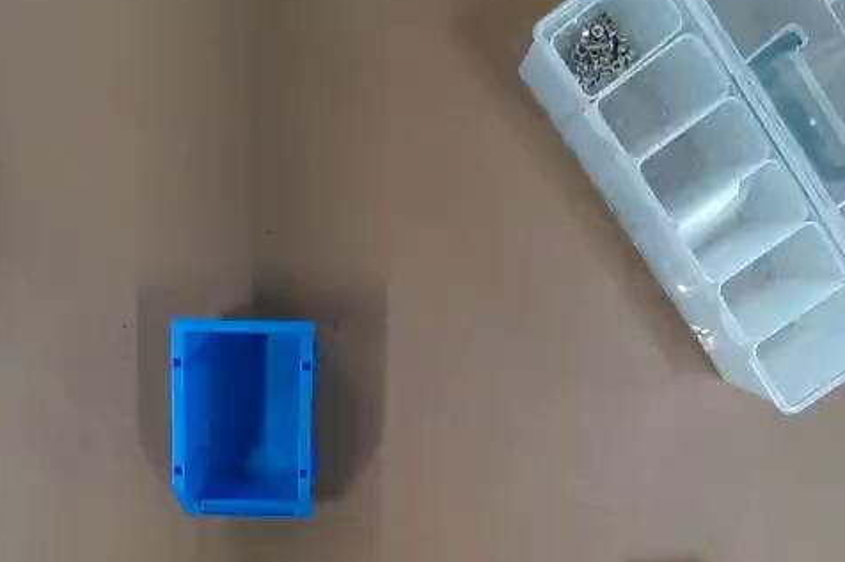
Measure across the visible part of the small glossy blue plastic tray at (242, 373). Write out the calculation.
Physical size ≈ 11.2 cm
Edge pixels: (173, 418), (313, 418)
Size in pixels = 313 - 173 = 140 px
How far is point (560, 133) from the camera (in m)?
0.593
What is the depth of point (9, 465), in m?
0.638
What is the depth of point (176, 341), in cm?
54.1
